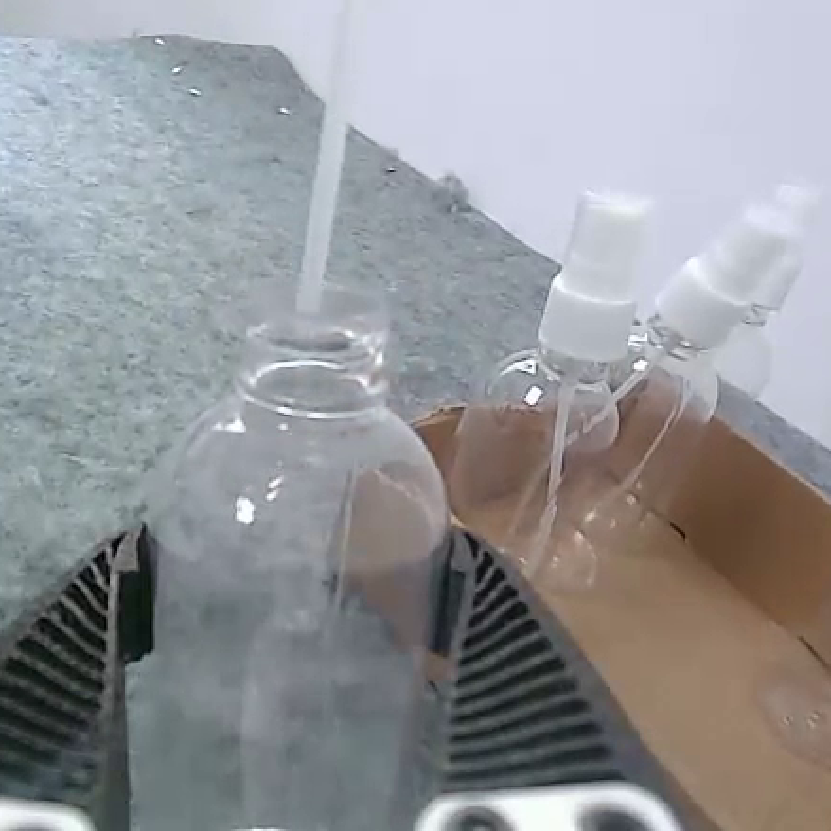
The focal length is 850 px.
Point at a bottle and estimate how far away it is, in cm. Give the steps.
Pixel: (300, 517)
Endpoints: (154, 551), (439, 575)
Span in pixels = sqrt((439 - 154)**2 + (575 - 551)**2) = 286 px
Physical span ~ 4.2 cm
Depth = focal length * physical span / span in pixels = 850 * 4.2 / 286 = 12.5 cm
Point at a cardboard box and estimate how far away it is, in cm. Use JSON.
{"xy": [682, 623], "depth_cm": 31.5}
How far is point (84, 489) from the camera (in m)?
0.290
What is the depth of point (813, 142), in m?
0.436
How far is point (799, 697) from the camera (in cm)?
30.0
